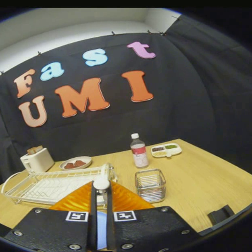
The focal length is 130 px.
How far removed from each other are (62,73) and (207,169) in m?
1.071

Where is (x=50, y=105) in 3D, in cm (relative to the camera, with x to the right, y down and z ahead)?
(-53.4, -18.4, 84.0)

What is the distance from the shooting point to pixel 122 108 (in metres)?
0.869

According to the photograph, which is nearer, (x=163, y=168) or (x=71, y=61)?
(x=163, y=168)

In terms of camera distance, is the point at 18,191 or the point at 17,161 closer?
the point at 18,191

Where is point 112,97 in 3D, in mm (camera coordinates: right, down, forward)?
(-82, -215, 856)

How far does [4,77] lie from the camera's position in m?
0.769

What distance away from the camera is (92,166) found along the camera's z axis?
68.0 centimetres

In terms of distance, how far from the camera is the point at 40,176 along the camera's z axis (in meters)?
0.573

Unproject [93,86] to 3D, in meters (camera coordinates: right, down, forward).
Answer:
(-0.211, -0.310, 0.837)

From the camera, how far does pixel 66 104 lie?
33.24 inches

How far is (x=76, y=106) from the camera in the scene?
2.789 feet

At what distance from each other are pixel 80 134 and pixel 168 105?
651 mm

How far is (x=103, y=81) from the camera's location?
0.838 metres

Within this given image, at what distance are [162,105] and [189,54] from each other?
551 mm

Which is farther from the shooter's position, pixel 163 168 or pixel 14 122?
pixel 14 122

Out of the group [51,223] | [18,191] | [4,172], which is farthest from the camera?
[4,172]

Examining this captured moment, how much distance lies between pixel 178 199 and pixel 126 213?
13.58 inches

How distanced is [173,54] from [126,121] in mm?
710

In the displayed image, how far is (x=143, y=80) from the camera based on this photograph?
854 mm

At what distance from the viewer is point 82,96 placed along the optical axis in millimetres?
843

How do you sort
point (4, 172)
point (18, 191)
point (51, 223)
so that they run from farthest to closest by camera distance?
1. point (4, 172)
2. point (18, 191)
3. point (51, 223)

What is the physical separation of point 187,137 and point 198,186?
62.7cm
